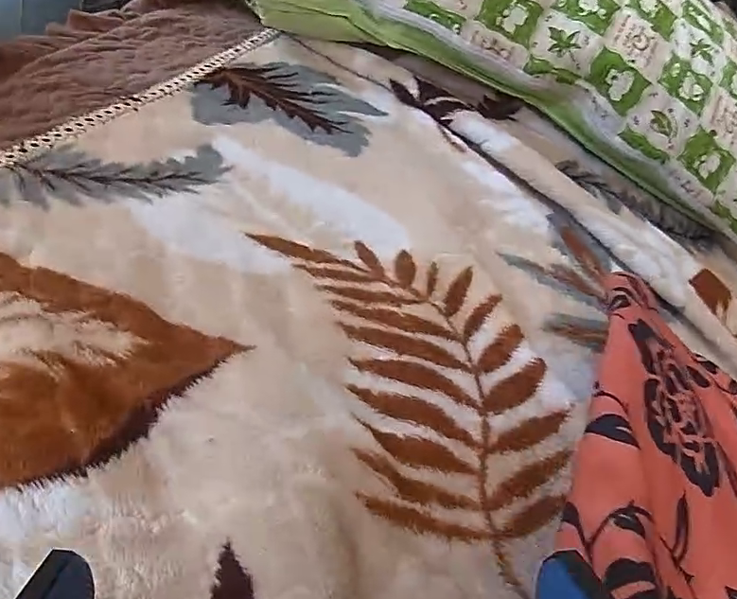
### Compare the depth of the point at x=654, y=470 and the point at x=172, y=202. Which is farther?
The farther one is the point at x=172, y=202.

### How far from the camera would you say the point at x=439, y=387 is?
Approximately 22.6 cm.

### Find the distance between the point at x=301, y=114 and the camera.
Looks like 36.5 cm.

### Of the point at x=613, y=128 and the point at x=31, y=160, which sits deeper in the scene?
The point at x=613, y=128 is more distant.

